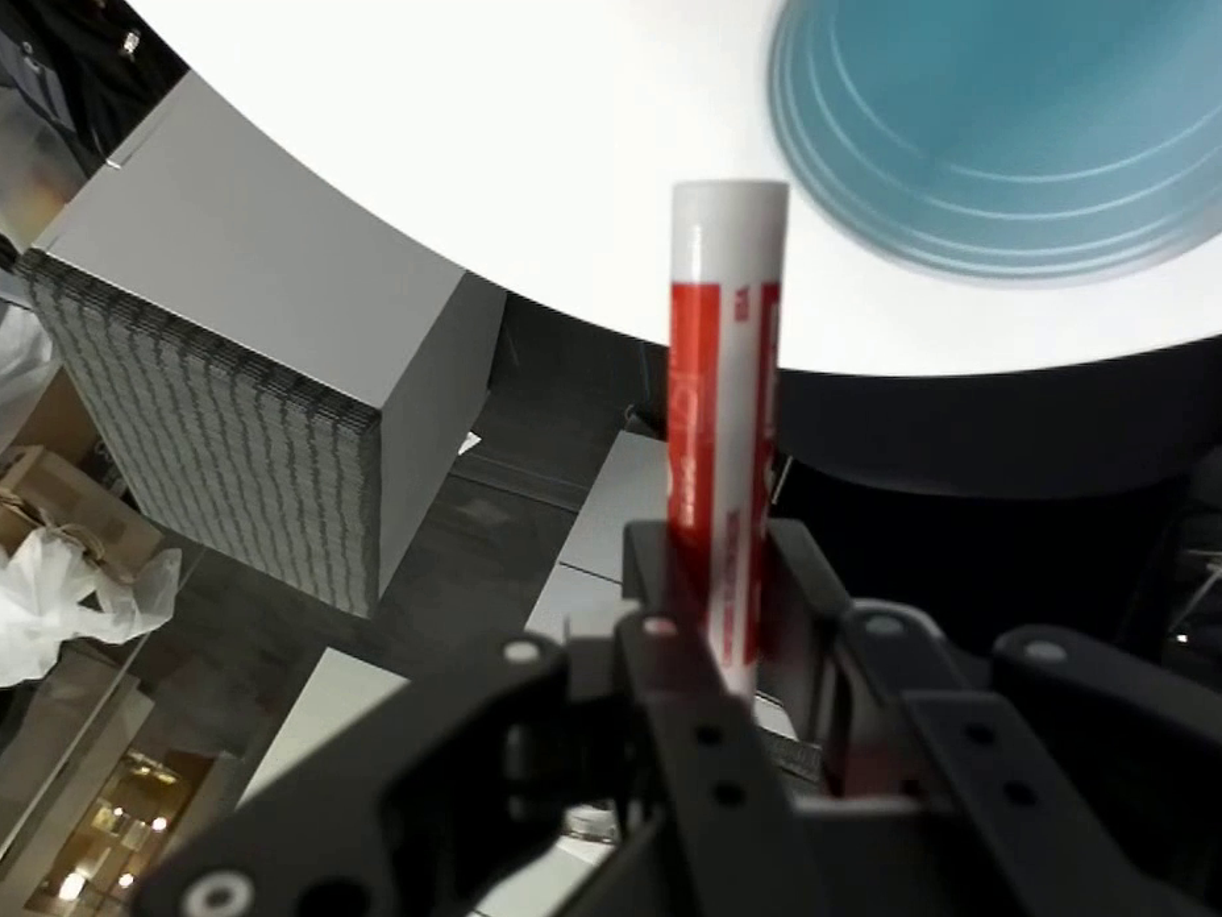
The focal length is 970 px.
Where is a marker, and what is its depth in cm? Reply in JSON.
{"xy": [726, 384], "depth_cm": 14.6}
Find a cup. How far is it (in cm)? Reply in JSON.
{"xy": [1043, 132], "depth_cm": 20.7}
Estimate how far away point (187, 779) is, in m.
4.943
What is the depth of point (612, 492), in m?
1.751
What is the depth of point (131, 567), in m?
2.144
